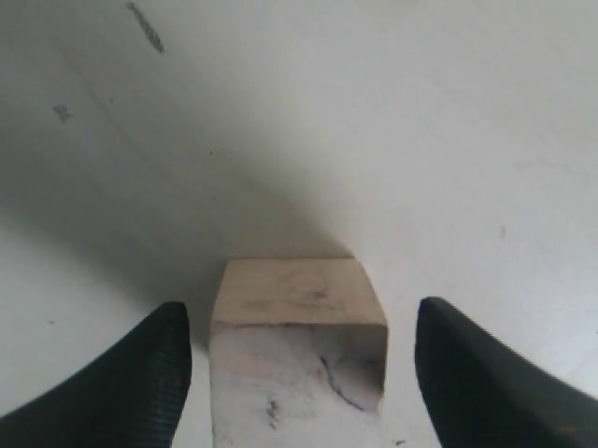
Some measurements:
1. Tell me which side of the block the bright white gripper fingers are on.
The gripper fingers are dark rather than white, and there is one on each side of the block.
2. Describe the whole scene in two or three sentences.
A close-up view looks down at a light surface with dark scuffs and specks. A pale block with a dark mark on its front is at the bottom of the view, with a blurry dark gripper finger on each side. A soft shadow spreads across the left side of the surface.
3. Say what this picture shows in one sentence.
A pale, pinkish-beige block sits between two dark gripper fingers on a scuffed, light-coloured surface.
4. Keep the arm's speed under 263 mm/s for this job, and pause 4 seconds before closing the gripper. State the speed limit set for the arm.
The arm's speed must stay under 263 mm/s.
